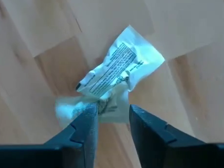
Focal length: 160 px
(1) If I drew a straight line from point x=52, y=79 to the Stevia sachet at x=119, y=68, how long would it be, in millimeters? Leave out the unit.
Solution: 54
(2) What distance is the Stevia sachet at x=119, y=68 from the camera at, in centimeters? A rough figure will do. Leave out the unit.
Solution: 11
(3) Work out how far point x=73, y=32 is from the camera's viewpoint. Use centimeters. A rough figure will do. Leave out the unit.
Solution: 11
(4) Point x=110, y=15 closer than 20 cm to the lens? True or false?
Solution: true
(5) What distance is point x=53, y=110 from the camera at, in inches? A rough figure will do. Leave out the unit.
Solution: 5
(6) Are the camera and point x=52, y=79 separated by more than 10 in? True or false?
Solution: false
